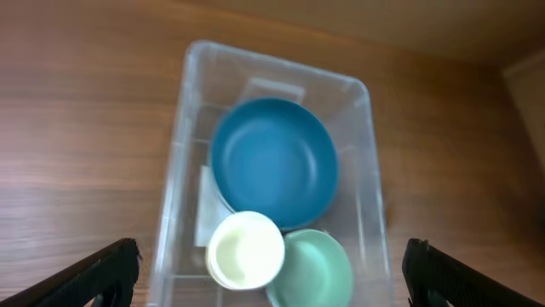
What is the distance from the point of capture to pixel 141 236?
383 millimetres

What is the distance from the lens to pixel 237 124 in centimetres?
42.9

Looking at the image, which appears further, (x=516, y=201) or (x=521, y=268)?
(x=516, y=201)

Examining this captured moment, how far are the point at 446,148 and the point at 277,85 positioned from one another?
45.3cm

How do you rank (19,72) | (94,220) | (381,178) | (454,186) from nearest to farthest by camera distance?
(94,220) < (19,72) < (381,178) < (454,186)

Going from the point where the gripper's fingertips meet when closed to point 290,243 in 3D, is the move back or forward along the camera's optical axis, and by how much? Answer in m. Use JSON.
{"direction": "forward", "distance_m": 0.319}

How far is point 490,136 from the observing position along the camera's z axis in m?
0.699

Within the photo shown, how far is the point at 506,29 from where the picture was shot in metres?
0.691

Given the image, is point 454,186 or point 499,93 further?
point 499,93

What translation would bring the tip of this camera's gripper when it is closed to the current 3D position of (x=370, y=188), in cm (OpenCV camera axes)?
(13.9, 1.6, 30.1)

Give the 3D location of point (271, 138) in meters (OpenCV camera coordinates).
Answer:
(-0.004, -0.026, 0.466)

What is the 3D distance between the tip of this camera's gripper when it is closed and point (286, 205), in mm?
352

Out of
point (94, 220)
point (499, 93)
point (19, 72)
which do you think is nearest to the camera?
point (94, 220)

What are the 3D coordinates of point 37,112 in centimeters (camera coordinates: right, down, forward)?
(-34.5, -6.0, 40.0)

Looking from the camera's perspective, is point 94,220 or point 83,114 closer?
point 94,220

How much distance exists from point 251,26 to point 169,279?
0.501 meters

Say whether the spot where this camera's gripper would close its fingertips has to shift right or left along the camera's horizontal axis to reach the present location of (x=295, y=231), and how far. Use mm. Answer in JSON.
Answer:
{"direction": "right", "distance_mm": 34}

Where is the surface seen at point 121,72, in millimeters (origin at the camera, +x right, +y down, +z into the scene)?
(-256, -136, 461)

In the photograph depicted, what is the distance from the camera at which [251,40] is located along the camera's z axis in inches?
22.53

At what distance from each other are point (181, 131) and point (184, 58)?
0.243m

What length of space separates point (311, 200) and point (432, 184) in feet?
1.002

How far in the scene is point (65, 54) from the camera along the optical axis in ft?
1.456

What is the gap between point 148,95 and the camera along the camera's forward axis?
46.1 centimetres

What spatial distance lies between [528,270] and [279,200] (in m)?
0.567

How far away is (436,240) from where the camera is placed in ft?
1.748

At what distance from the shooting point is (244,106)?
42.1 centimetres

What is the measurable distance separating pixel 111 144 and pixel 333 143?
0.359 meters
